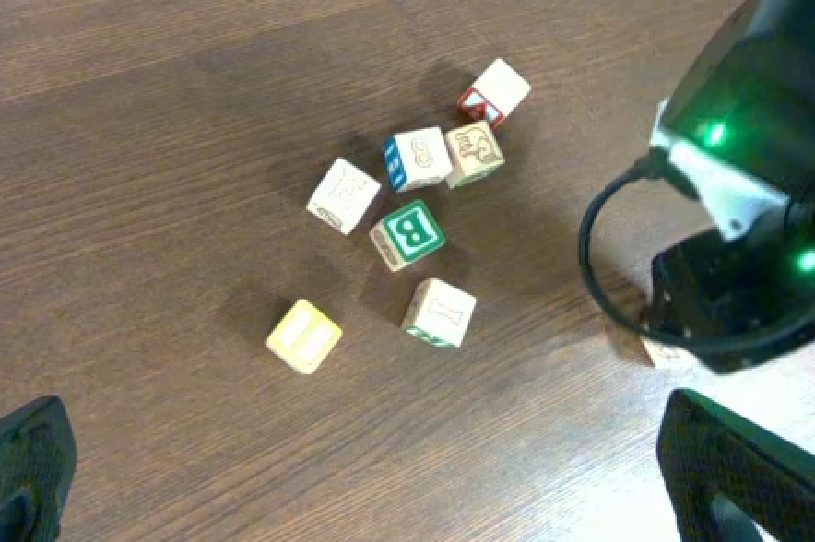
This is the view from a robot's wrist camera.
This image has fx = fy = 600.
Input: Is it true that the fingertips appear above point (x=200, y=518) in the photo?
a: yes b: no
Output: a
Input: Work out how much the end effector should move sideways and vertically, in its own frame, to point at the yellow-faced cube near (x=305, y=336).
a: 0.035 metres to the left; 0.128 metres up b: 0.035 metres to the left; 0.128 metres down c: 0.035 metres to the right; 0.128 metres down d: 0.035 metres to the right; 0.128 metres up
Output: b
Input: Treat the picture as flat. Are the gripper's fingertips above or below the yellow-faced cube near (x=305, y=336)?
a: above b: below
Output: b
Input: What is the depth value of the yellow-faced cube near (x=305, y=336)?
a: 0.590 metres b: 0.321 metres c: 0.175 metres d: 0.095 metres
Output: b
